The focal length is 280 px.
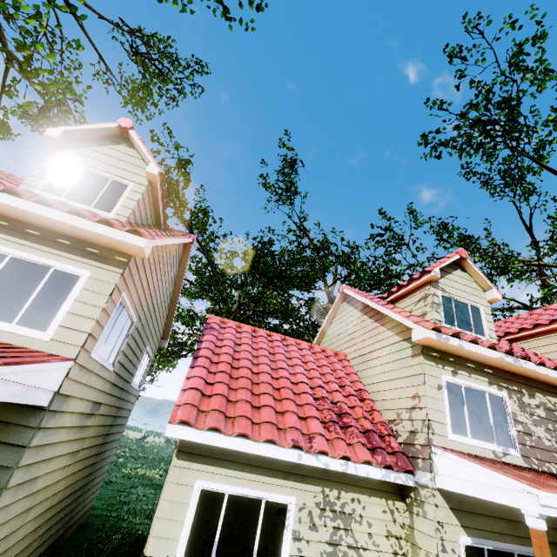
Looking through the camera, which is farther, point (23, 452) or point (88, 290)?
point (88, 290)

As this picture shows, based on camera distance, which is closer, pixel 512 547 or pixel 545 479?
pixel 545 479

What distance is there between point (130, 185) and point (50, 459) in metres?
5.64

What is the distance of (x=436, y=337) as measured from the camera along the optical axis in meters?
6.61

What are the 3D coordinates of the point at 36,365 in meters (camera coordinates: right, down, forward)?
(-3.15, 1.13, 3.64)

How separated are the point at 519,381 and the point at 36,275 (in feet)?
37.6

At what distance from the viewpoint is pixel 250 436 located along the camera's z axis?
528 cm

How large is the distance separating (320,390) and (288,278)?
1069 cm

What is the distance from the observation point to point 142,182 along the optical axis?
261 inches

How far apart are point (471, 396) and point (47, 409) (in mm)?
8727

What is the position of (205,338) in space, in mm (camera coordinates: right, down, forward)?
(-2085, 1736, 7992)

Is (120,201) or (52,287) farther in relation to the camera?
(120,201)

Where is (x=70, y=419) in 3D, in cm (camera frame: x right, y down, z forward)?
(-395, 266, 528)

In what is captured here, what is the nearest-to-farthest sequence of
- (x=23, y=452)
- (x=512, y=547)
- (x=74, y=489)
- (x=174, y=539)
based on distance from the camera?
(x=23, y=452), (x=174, y=539), (x=512, y=547), (x=74, y=489)

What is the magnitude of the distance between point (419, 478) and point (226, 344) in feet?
18.0

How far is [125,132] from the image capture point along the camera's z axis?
6.92 meters

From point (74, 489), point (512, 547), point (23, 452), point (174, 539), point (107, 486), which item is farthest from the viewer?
point (107, 486)

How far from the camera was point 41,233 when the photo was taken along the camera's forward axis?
543cm

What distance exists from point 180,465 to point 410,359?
19.0ft

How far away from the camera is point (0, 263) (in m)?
5.05

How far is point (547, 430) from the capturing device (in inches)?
276

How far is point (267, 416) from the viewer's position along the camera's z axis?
5.89 m

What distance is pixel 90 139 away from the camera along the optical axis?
6.71m
